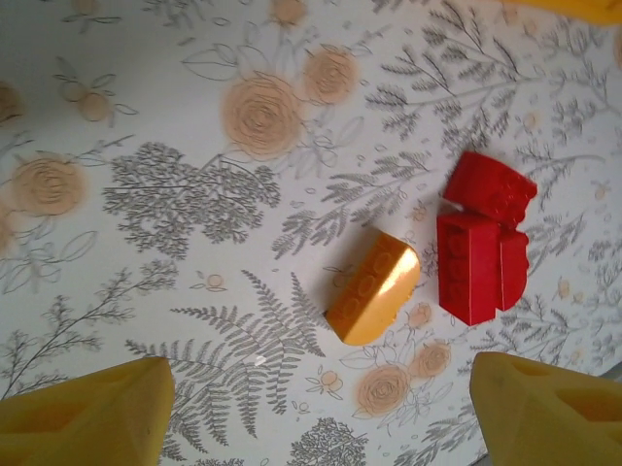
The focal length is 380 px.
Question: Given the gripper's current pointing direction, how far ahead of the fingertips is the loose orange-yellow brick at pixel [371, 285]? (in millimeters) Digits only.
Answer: 106

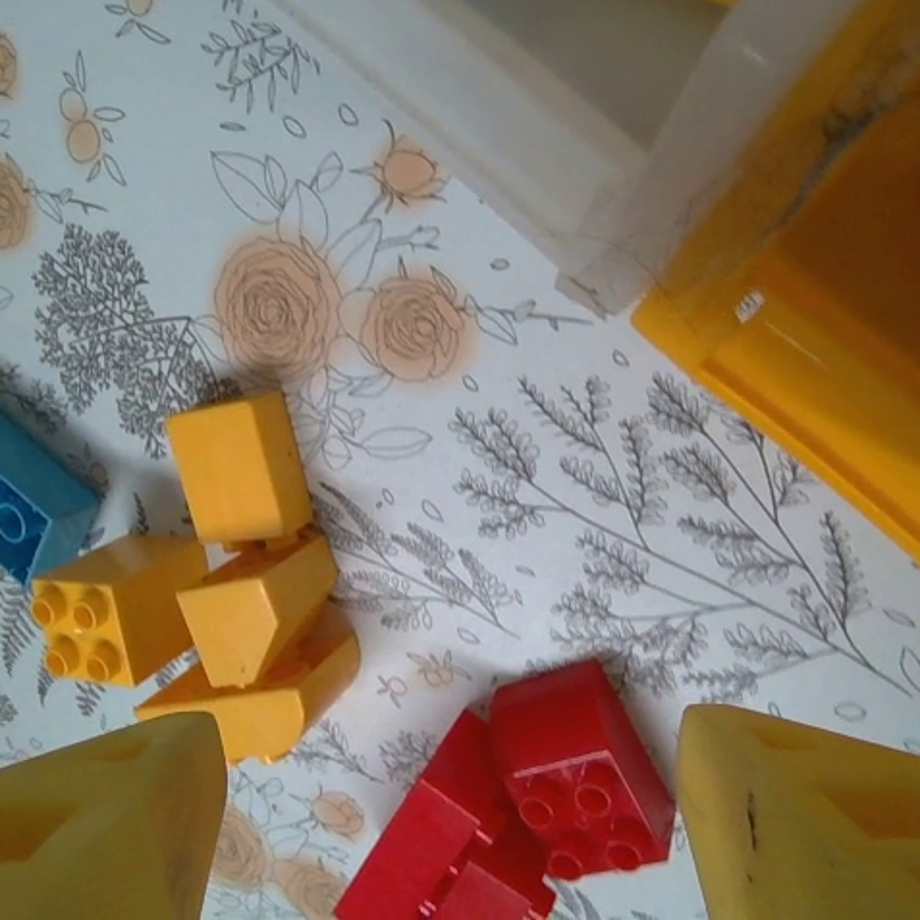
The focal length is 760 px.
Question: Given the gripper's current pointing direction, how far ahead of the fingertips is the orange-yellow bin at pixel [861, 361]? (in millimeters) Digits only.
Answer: 42

